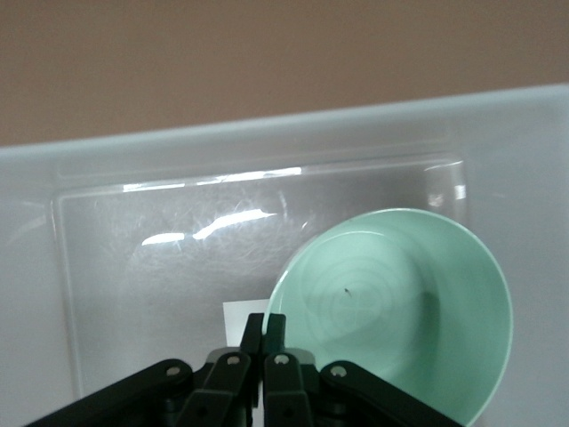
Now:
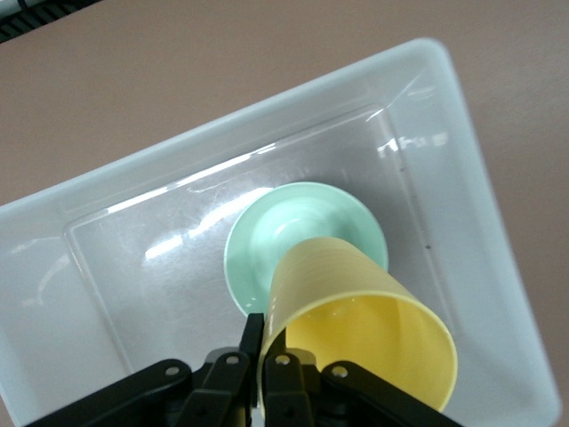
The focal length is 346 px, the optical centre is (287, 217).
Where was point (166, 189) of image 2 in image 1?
[182, 183]
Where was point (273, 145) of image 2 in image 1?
[320, 167]
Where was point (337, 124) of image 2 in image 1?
[401, 164]
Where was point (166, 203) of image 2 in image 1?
[177, 199]
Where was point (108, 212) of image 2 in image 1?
[108, 191]
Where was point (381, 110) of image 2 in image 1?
[459, 162]
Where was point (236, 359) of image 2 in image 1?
on the gripper
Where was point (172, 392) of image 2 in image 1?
on the gripper
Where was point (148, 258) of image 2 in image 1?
[138, 257]
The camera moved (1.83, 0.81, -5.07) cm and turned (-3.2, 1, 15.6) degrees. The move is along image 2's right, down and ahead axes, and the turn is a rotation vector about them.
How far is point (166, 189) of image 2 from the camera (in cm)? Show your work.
Match in image 1: (182, 183)
Lens distortion: small
Without the rotation = (182, 183) rotated by (3.2, -1, -15.6) degrees = (167, 194)
Shift in y = 194 - 189 = 5 px, too small to triangulate
Estimated depth ≈ 29.7 cm
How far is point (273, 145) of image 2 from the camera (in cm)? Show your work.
Match in image 1: (320, 167)
Lens distortion: small
Without the rotation = (320, 167) rotated by (3.2, -1, -15.6) degrees = (297, 141)
Shift in x = 297 - 273 = 24 px
Pixels from centre = 297 - 287 = 10 px
Depth = (focal length · move right - pixels from centre · move ahead) / shift = (346 · 1.83 - 10 · (-5.07)) / 24 = (633.18 - (-50.7)) / 24 = 683.88 / 24 = 28.5 cm
